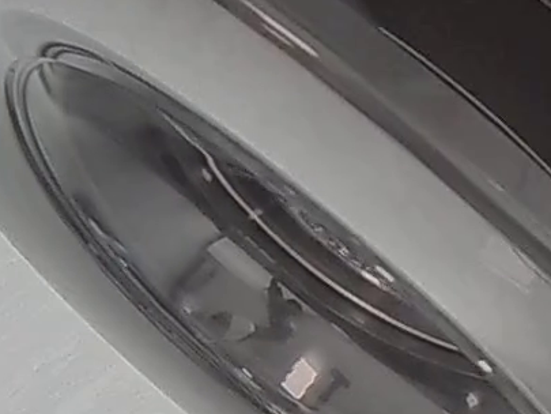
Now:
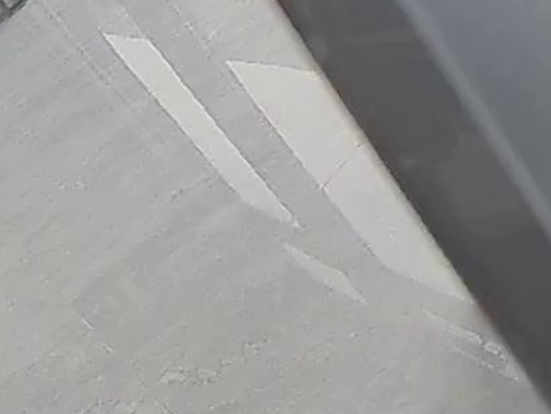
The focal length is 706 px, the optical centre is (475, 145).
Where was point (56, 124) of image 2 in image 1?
out of view
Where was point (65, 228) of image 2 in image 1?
out of view
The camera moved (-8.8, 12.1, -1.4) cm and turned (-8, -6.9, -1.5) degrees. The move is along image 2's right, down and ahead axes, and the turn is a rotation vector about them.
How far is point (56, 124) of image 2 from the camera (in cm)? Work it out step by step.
Match in image 1: out of view, so can't triangulate
Estimated depth ≈ 173.3 cm
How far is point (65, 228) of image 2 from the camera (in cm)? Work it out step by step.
Match in image 1: out of view, so can't triangulate
Estimated depth ≈ 130.8 cm
